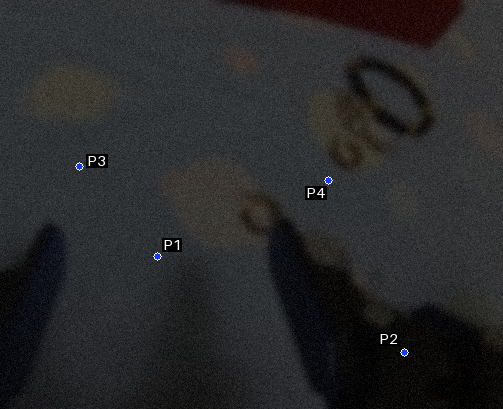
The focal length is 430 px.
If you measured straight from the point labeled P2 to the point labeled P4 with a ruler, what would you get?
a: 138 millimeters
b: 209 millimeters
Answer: a
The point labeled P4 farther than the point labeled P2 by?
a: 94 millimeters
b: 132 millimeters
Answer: b
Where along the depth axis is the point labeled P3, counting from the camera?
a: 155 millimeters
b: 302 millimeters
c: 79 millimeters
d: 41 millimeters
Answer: a
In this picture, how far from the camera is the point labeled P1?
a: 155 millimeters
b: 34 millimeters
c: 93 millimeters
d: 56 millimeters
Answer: a
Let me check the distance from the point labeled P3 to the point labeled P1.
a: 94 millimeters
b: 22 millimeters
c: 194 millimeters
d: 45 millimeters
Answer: d
